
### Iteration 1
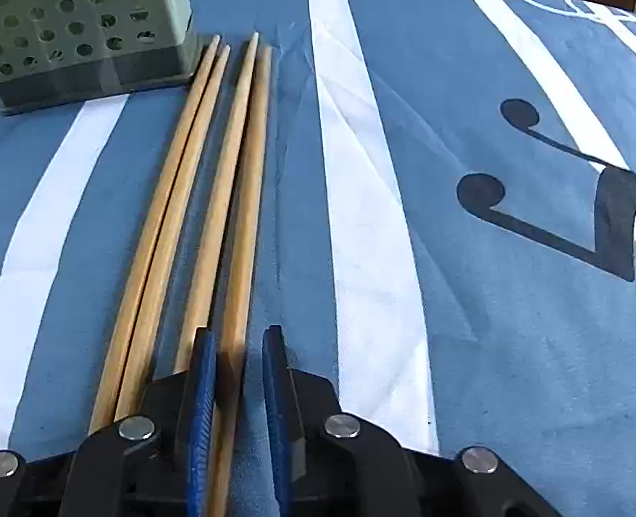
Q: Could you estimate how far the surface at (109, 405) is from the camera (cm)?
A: The distance between the lens and the surface at (109, 405) is 11.5 cm.
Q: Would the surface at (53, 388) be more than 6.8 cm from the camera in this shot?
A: Yes
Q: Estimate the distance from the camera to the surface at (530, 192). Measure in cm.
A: The distance from the camera to the surface at (530, 192) is 17.1 cm.

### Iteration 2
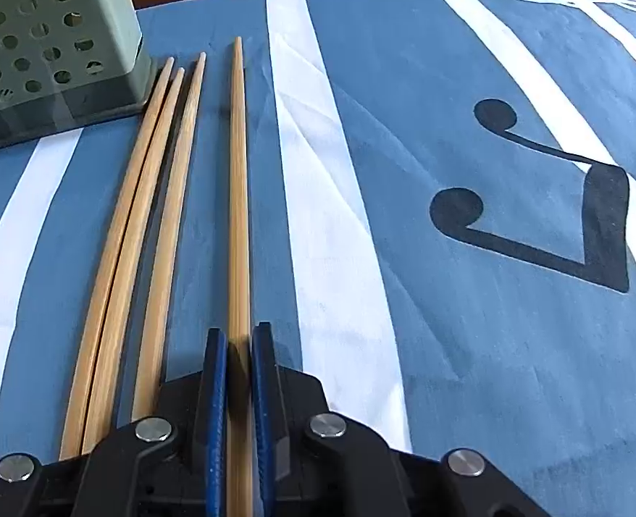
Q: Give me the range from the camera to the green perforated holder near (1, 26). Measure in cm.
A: The range from the camera to the green perforated holder near (1, 26) is 14.7 cm.
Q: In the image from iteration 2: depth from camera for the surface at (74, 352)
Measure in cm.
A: The surface at (74, 352) appears at a camera distance of 13.0 cm.

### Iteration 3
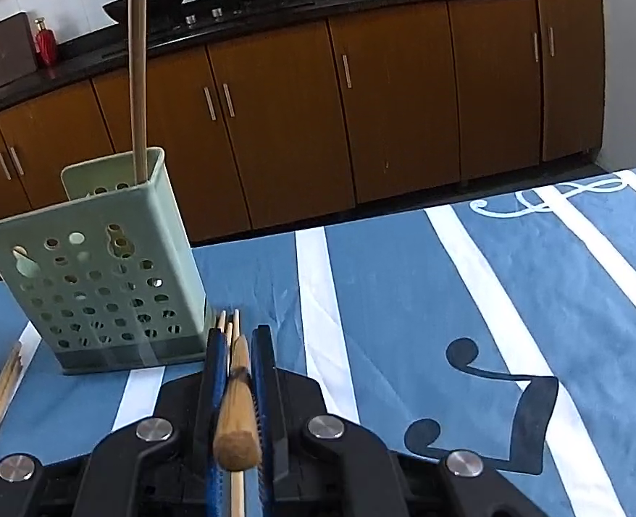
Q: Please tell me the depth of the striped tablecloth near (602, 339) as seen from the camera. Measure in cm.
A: Looking through the camera, the striped tablecloth near (602, 339) is about 26.7 cm away.
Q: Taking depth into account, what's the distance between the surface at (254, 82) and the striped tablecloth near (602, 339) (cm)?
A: The distance separating the surface at (254, 82) and the striped tablecloth near (602, 339) is roughly 123.8 cm.
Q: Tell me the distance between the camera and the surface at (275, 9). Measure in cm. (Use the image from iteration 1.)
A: The estimated depth of the surface at (275, 9) from the camera is 27.2 cm.
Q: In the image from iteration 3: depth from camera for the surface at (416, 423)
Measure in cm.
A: The camera's distance to the surface at (416, 423) comes out to 24.6 cm.
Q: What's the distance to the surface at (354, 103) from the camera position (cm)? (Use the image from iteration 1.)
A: In camera coordinates, the surface at (354, 103) has a depth of 20.6 cm.
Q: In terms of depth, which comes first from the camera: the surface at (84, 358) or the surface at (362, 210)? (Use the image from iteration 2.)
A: Of the surface at (84, 358) and the surface at (362, 210), the camera is closer to the surface at (84, 358).
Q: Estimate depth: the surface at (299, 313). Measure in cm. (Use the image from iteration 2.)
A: The distance from the camera to the surface at (299, 313) is 13.8 cm.
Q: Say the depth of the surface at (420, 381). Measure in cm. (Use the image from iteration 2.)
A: Measured from the camera, the surface at (420, 381) is 12.3 cm away.
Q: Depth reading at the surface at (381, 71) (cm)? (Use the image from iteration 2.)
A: From the lens, the surface at (381, 71) is about 21.8 cm away.
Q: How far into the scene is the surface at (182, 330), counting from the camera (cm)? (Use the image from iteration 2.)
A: The depth at the surface at (182, 330) is 13.5 cm.
